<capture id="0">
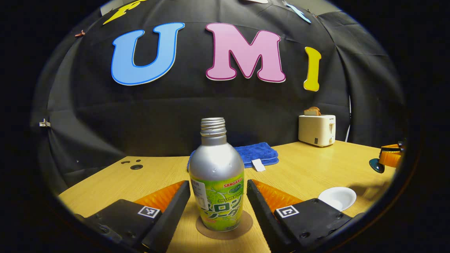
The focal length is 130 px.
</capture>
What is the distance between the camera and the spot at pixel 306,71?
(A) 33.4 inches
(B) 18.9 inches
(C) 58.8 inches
B
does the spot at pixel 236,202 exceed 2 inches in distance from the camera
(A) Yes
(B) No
A
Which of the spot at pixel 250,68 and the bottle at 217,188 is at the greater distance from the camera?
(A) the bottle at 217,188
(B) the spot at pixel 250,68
B
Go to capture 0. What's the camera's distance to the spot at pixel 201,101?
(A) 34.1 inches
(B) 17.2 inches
B
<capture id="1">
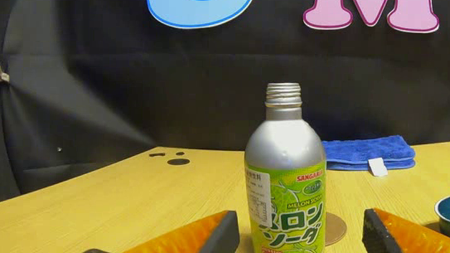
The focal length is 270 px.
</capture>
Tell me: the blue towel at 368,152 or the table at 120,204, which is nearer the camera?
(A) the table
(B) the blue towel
A
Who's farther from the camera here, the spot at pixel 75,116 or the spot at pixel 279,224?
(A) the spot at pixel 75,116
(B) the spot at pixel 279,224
A
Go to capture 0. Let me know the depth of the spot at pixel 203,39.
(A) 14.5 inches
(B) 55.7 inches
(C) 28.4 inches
A
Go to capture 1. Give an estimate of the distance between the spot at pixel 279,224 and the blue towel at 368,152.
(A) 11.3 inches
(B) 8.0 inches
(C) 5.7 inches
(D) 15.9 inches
D
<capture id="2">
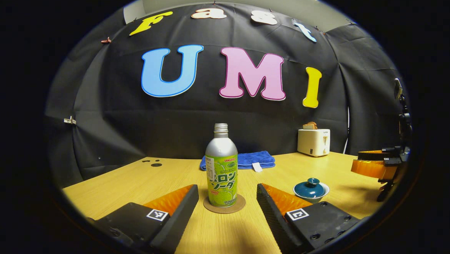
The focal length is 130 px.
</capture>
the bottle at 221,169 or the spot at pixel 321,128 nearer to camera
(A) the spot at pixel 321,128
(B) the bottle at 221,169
B
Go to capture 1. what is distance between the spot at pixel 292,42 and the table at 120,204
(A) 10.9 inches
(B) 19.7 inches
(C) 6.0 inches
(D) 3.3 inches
B
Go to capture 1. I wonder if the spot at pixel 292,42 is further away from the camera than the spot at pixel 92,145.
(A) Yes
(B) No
B
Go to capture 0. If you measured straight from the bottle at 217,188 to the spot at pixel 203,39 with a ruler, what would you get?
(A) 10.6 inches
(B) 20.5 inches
B
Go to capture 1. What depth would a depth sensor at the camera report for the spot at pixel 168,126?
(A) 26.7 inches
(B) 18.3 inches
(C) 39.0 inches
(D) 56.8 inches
A
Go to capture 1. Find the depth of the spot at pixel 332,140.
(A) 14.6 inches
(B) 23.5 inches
B
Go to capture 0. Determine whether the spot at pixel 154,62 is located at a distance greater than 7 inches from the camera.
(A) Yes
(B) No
A
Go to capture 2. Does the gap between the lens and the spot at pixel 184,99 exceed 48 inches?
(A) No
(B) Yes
A
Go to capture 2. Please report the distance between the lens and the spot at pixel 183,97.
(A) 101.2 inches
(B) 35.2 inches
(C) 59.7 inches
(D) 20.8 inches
D
